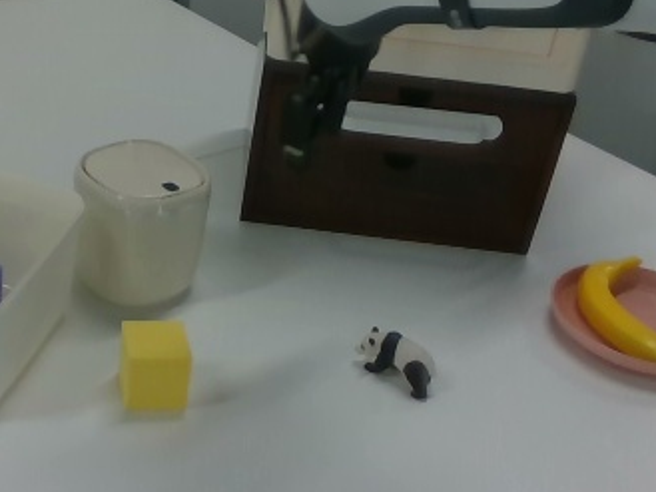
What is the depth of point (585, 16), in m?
0.72
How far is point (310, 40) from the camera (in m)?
1.03
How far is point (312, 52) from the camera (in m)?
1.03
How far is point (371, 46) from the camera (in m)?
1.02
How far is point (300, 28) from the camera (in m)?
1.04
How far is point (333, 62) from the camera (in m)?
1.03
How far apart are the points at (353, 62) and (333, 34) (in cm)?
3.4
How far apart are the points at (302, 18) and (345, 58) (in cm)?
5.1
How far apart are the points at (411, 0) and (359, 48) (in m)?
0.22
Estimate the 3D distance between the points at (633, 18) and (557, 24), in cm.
4.3
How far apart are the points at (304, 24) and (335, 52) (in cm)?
3.7
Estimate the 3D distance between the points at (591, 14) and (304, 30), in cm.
34.8
